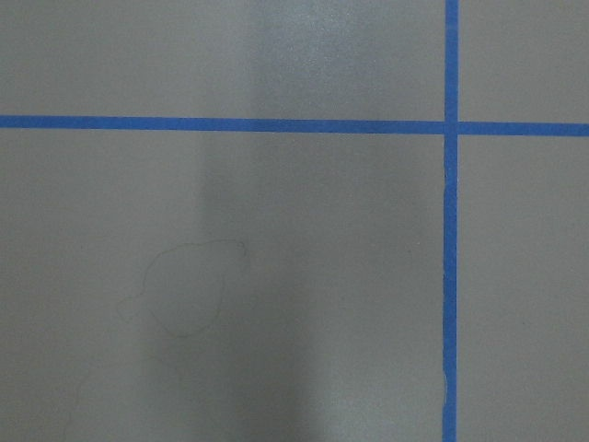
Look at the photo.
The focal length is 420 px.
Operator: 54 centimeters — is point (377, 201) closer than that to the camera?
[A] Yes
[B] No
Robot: A
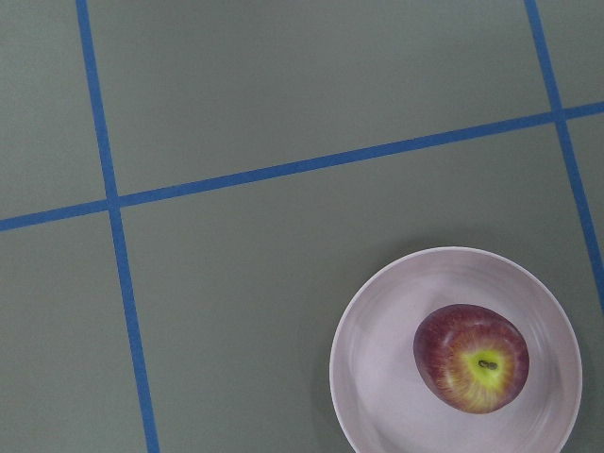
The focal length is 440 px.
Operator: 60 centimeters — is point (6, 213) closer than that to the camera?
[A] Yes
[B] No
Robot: A
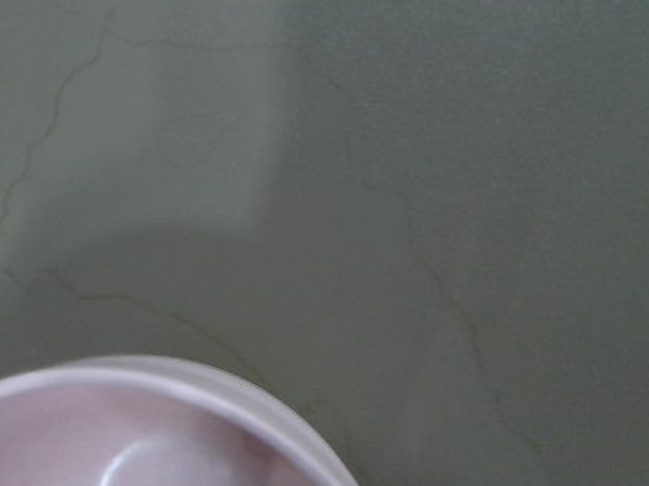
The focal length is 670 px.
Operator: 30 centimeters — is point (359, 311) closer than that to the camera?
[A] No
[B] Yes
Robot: B
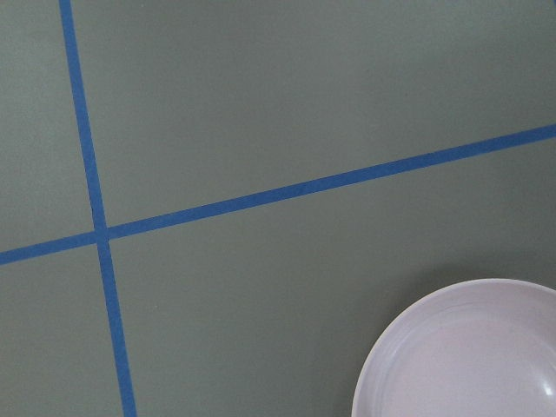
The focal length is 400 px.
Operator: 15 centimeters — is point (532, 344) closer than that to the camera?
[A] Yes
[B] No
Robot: B
